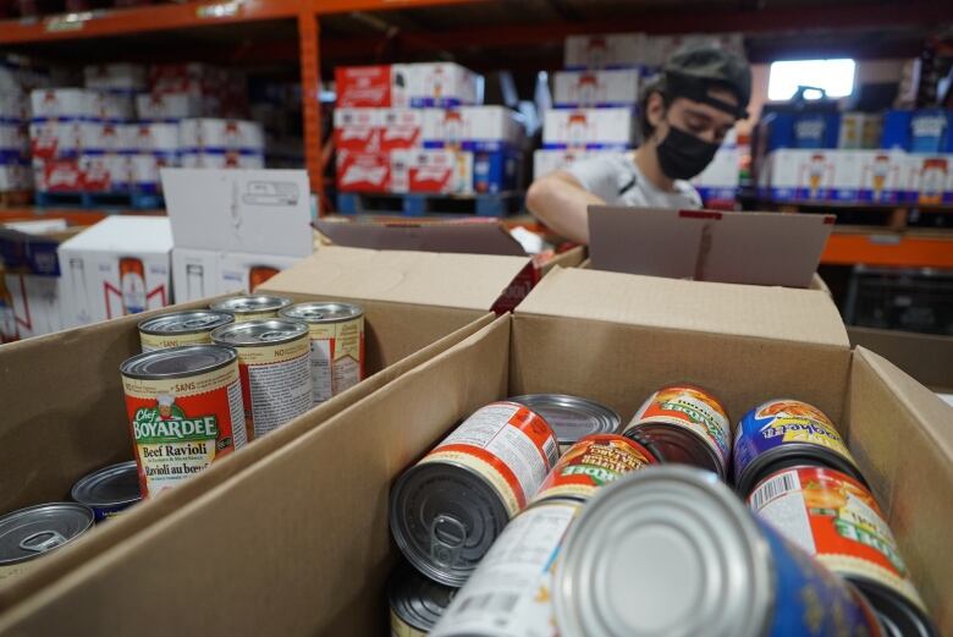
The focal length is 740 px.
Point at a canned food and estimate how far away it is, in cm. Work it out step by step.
Pixel: (692, 569)
Endpoints: (565, 544), (868, 608)
Size in pixels = √((868 - 565)² + (608 - 544)²) = 310 px
Actual size ≈ 11.5 cm
Distance from the camera = focal length · actual size / size in pixels = 740 · 11.5 / 310 = 27.5 cm
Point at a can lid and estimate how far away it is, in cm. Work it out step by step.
Pixel: (178, 362)
Endpoints: (120, 369), (237, 355)
Size in pixels = √((237 - 120)² + (369 - 355)²) = 118 px
Actual size ≈ 7.0 cm
Distance from the camera = focal length · actual size / size in pixels = 740 · 7.0 / 118 = 43.9 cm
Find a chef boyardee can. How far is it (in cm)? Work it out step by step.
Pixel: (471, 489)
Endpoints: (409, 560), (534, 413)
Size in pixels = √((534 - 409)² + (560 - 413)²) = 193 px
Actual size ≈ 10.7 cm
Distance from the camera = focal length · actual size / size in pixels = 740 · 10.7 / 193 = 41.0 cm
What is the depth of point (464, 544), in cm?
40.8
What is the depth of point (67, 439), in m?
0.518
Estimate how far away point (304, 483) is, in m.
0.351
